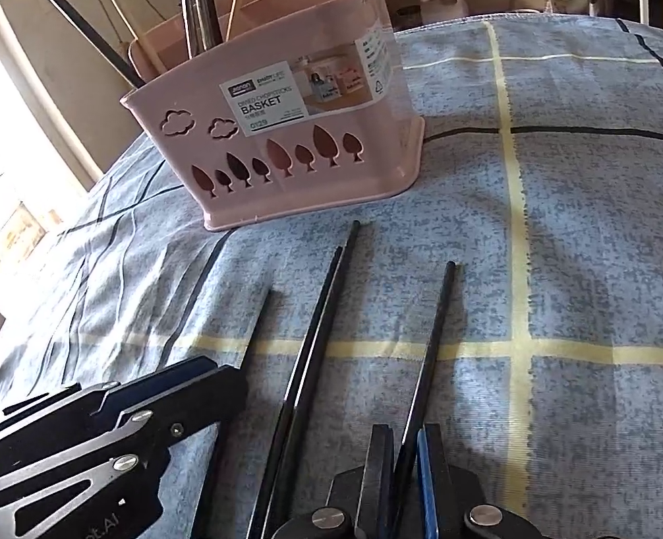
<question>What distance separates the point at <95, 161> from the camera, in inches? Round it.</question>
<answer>The point at <95, 161> sits about 51 inches away.</answer>
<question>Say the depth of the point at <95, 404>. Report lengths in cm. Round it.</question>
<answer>The camera is 14 centimetres from the point at <95, 404>.</answer>
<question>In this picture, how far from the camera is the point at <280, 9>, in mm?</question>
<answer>Around 191 millimetres.</answer>
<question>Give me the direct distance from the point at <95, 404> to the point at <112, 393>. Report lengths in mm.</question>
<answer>About 15 millimetres apart.</answer>
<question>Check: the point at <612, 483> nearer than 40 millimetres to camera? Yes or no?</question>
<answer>no</answer>
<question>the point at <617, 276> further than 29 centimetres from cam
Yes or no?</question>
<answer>no</answer>
